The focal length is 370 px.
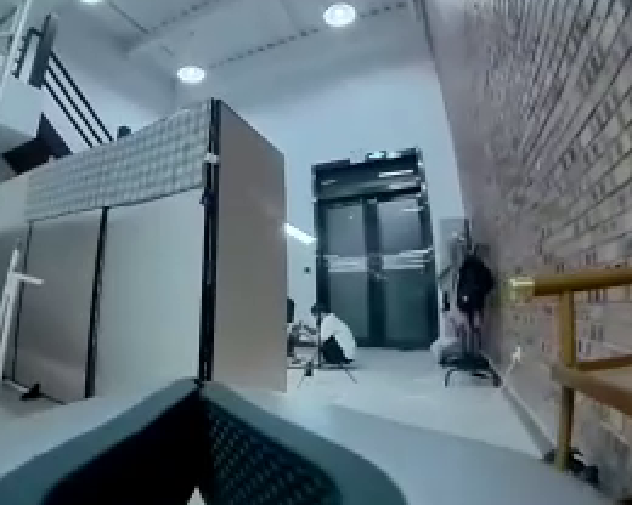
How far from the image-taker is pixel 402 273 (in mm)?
5826

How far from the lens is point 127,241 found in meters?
1.877

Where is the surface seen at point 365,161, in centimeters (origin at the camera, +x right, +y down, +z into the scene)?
(85.5, -147.7, 608.4)

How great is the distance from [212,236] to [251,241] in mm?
353

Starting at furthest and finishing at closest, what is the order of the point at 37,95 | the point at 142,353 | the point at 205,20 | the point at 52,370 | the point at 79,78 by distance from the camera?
the point at 205,20 > the point at 79,78 > the point at 37,95 > the point at 52,370 > the point at 142,353

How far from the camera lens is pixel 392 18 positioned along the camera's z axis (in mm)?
6018

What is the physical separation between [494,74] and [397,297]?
4.088m

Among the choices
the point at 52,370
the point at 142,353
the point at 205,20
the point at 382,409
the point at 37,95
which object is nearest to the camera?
the point at 142,353

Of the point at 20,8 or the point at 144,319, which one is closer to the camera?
the point at 20,8

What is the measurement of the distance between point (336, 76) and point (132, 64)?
3.923m

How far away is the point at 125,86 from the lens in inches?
220.64

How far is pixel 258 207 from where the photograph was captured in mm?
2077

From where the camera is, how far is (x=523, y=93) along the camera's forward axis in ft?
5.439

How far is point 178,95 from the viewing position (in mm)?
7183

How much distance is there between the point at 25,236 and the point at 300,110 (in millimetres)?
5275

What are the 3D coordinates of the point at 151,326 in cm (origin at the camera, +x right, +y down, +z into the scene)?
(-80.3, 39.6, 172.0)

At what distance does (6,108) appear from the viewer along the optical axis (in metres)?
2.715

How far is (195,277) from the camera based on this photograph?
163.0cm

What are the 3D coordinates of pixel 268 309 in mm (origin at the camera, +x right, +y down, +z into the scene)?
(-266, 335, 2140)

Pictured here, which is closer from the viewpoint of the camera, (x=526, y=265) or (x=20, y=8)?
(x=20, y=8)

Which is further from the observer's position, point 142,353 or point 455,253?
point 455,253

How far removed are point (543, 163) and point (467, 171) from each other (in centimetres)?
286.4

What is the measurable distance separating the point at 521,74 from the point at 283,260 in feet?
5.465
